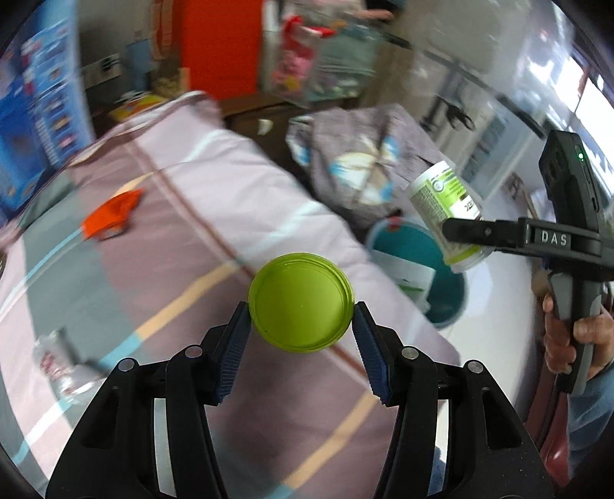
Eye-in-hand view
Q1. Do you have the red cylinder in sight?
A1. no

Q2. is there a teal bin here
A2. yes

Q3. Where in the image can you see an orange wrapper?
A3. (111, 216)

Q4. Depth-wise, which is further back, point (145, 116) or point (273, 357)?
A4. point (145, 116)

Q5. Report the depth value at the lime green lid. Measure in centimeters.
A5. approx. 12.0 cm

